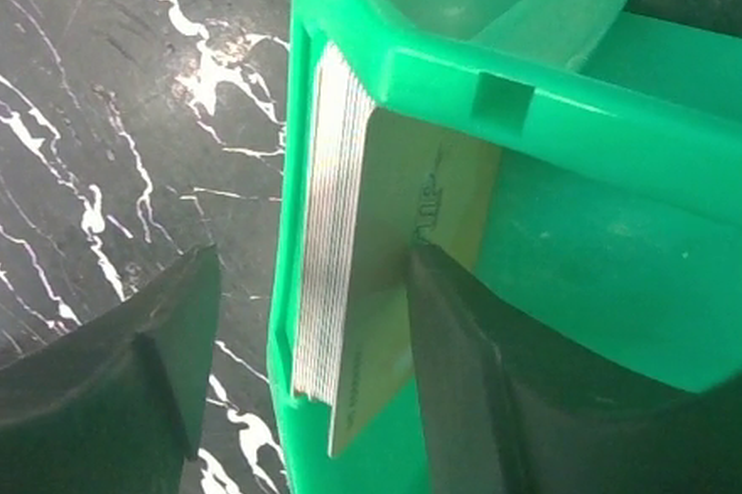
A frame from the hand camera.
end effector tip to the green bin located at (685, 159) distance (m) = 0.082
